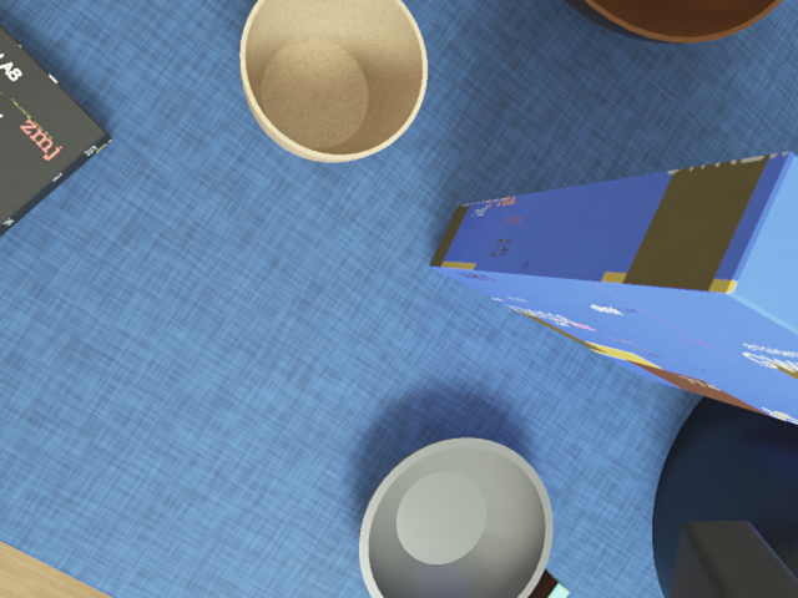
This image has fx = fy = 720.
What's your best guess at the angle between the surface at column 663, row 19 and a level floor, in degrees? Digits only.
55

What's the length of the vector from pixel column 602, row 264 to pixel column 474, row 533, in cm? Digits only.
20.7

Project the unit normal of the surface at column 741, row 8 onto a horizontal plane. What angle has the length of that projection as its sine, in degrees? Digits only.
68

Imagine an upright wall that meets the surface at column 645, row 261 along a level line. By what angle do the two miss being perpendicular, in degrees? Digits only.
90

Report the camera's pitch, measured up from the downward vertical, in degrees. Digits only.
15

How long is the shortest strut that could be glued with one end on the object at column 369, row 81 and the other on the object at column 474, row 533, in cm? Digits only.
13.0

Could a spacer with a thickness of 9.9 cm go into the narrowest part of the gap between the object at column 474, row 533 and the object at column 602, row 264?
no

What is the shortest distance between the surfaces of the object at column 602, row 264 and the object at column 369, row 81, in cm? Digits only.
4.9

